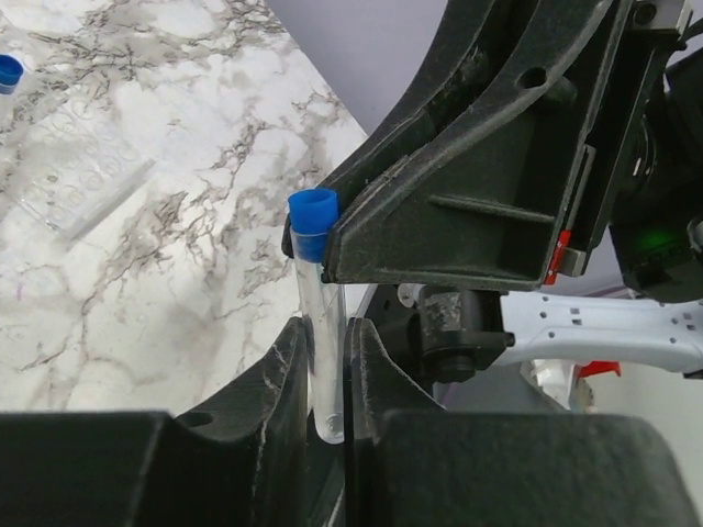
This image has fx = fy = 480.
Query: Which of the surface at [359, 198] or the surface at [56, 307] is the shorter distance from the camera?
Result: The surface at [359, 198]
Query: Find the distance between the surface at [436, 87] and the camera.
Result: 0.152 m
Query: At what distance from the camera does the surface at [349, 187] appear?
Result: 0.136 m
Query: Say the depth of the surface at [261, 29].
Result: 0.556 m
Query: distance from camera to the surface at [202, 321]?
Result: 0.377 m
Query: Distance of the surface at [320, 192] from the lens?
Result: 0.123 m
